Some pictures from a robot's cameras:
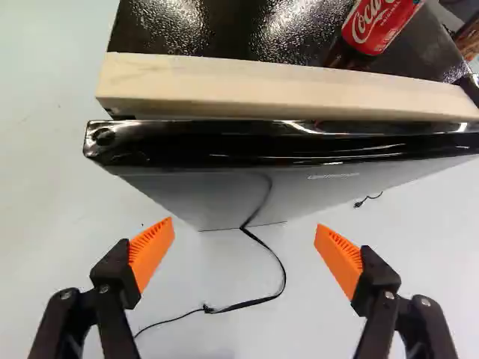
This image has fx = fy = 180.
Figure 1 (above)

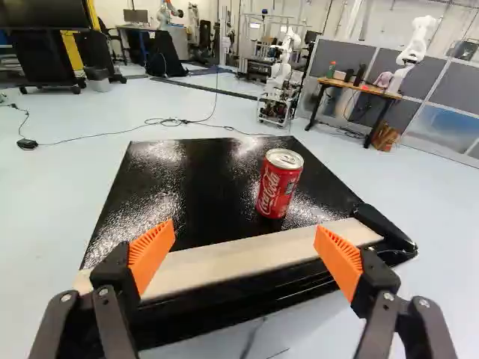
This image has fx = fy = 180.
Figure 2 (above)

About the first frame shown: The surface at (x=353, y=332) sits 86.4 centimetres from the camera.
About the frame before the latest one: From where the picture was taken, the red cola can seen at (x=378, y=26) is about 17.3 centimetres away.
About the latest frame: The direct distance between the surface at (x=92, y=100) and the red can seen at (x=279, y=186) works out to 394.0 centimetres.
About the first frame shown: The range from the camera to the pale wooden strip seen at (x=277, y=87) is 17.5 centimetres.
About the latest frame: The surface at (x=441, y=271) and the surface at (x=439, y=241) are 32.2 centimetres apart.
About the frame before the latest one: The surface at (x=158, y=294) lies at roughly 76.8 centimetres from the camera.
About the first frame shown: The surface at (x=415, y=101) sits 19.7 centimetres from the camera.
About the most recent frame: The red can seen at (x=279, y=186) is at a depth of 25.3 centimetres.
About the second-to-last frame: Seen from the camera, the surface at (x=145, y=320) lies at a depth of 74.0 centimetres.
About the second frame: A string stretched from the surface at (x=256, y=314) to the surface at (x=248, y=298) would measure 1.9 centimetres.
